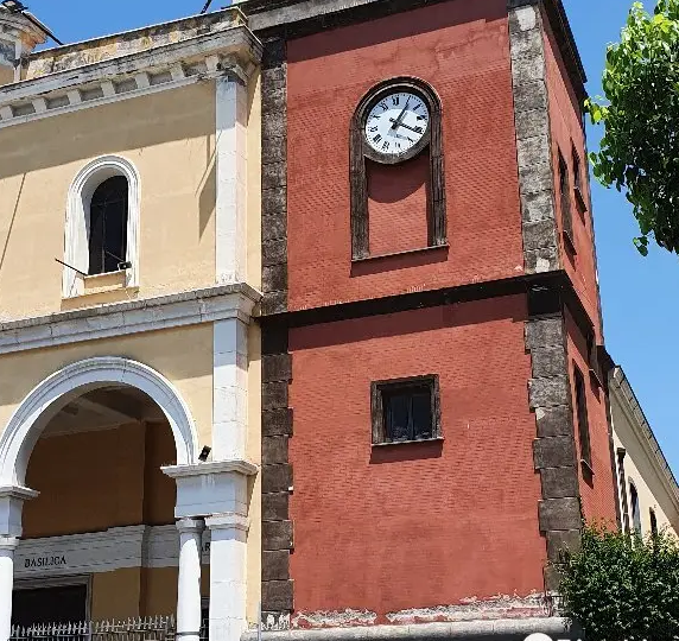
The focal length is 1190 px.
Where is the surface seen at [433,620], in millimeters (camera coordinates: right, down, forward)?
(1196, 3800, 15013)

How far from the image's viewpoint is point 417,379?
16063mm

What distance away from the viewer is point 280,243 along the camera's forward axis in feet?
57.4

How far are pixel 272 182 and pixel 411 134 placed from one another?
2.22m

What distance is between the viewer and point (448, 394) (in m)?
15.8

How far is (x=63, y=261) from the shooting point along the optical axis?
60.0 ft

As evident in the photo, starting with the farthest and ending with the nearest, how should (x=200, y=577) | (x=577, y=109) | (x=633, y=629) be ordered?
(x=577, y=109), (x=200, y=577), (x=633, y=629)

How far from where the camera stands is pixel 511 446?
50.1 feet

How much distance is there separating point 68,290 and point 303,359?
13.4ft

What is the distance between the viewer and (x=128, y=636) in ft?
63.5

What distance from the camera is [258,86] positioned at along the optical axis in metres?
18.4

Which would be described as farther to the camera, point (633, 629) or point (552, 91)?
point (552, 91)

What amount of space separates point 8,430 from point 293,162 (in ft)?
19.3

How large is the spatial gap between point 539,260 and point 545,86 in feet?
8.51

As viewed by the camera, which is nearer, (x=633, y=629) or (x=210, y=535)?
(x=633, y=629)

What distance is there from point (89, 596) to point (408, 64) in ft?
34.5

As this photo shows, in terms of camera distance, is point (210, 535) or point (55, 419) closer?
point (210, 535)

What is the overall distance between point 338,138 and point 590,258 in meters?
5.29

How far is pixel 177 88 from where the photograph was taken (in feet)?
60.7

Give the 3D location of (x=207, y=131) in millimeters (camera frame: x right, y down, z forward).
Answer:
(-2026, -2898, 18171)

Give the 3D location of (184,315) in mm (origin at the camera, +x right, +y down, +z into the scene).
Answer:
(-2251, -78, 17223)

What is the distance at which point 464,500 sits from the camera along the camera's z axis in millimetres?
15310

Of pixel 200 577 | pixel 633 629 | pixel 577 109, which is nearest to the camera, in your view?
pixel 633 629
